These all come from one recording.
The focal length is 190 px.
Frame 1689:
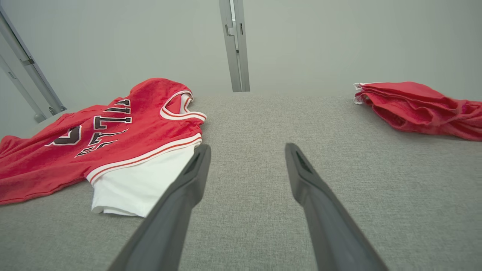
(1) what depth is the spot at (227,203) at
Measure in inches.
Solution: 8.2
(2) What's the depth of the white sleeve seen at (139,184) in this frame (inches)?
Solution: 9.2
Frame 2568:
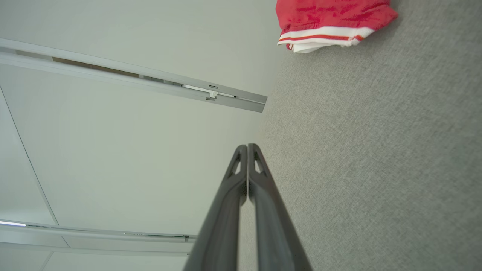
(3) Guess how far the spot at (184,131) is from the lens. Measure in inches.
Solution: 32.4
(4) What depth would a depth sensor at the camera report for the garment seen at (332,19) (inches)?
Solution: 7.0
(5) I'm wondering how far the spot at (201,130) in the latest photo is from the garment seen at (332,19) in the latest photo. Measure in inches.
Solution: 27.7
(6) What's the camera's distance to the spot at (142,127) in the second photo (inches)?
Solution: 31.4
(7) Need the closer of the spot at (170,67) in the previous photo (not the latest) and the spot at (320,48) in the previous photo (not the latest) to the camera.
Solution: spot at (320,48) in the previous photo (not the latest)
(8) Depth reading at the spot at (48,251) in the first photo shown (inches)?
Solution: 7.6
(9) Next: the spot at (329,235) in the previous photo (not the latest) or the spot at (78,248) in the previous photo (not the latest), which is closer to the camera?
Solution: spot at (329,235) in the previous photo (not the latest)
